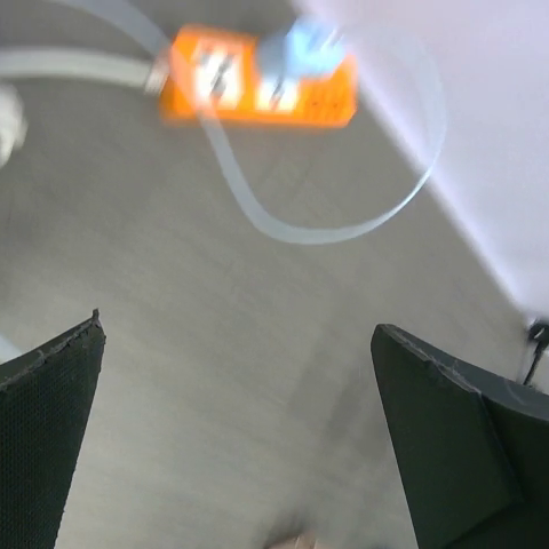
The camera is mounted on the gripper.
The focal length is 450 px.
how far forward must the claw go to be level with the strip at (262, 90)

22.3 cm

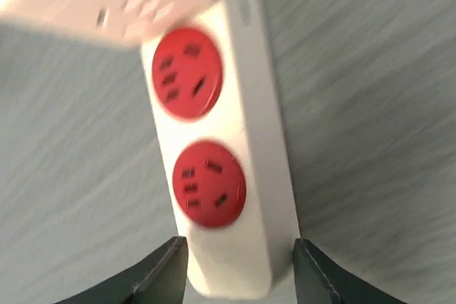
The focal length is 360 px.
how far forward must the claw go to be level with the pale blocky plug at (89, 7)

3.6 cm

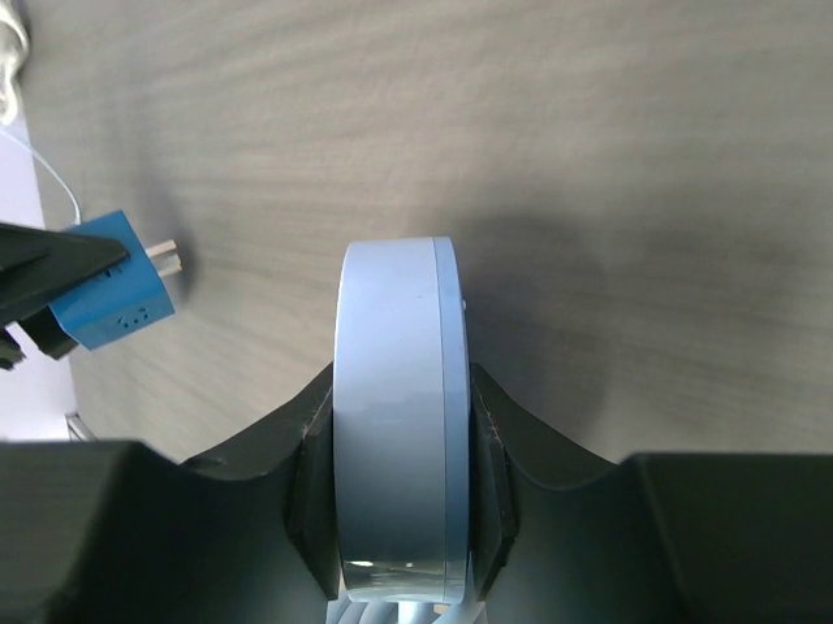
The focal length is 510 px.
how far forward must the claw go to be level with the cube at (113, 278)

12.3 cm

